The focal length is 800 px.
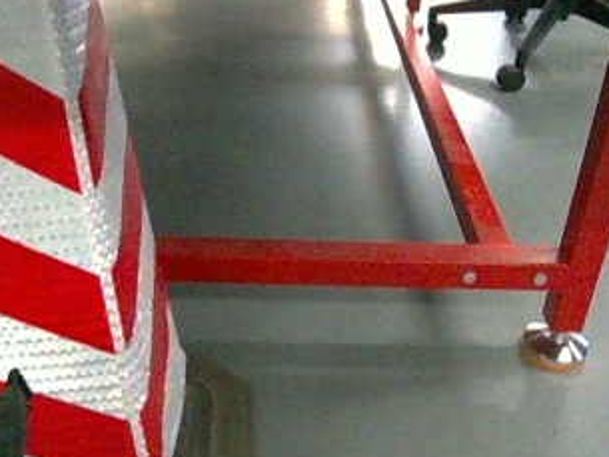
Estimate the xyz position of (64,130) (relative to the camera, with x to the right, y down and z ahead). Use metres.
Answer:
(-0.162, -0.066, 0.533)

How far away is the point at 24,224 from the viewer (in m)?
0.56

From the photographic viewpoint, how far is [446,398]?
37.44 inches

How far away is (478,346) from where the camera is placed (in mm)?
1034

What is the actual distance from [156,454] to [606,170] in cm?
55.2

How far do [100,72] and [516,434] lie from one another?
0.61m

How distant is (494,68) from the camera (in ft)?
6.42

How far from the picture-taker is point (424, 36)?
210.9 cm

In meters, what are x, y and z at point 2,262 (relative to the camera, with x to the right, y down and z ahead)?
(-0.219, 0.025, 0.569)

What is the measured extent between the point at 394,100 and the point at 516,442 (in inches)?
39.11

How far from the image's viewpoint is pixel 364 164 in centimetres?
146.5

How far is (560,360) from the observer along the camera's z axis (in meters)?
1.00

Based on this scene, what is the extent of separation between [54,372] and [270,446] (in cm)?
32.8

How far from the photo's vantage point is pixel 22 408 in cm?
9.4

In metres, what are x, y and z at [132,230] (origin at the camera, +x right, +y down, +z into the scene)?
(-0.139, 0.002, 0.639)

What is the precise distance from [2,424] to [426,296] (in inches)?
41.54

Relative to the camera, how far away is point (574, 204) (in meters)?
0.93
